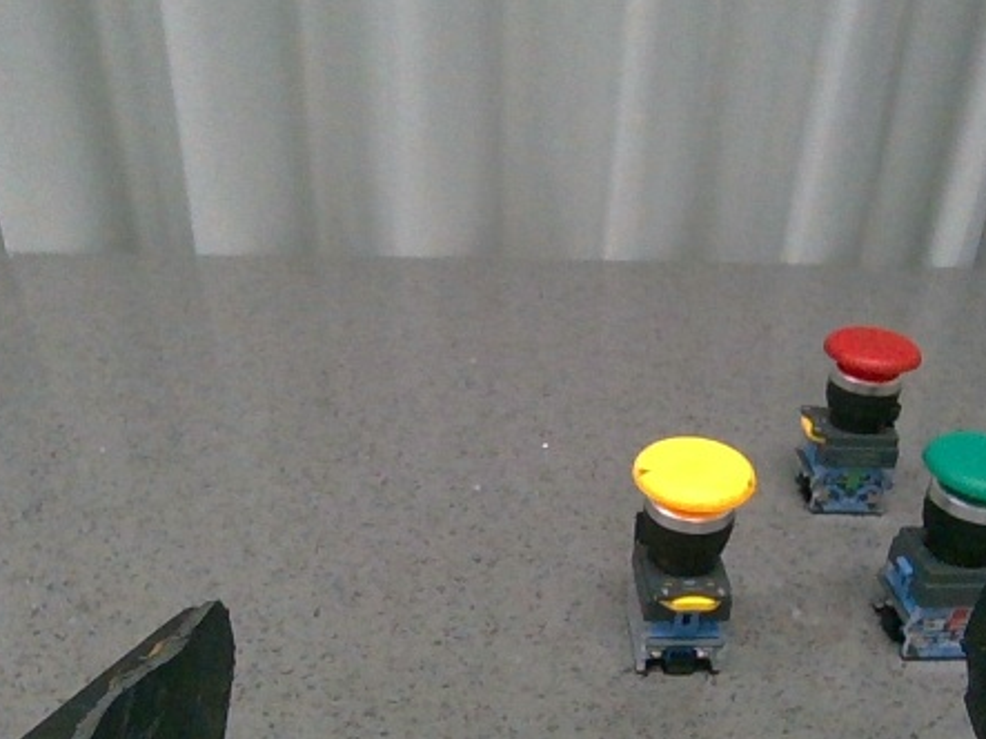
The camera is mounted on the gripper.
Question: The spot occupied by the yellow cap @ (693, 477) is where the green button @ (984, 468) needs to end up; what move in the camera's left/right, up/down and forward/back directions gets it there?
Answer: left 9.4 centimetres; down 0.3 centimetres; back 0.4 centimetres

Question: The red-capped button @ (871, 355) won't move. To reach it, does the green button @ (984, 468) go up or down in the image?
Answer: up

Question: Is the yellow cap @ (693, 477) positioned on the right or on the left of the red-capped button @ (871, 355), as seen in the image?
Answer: left

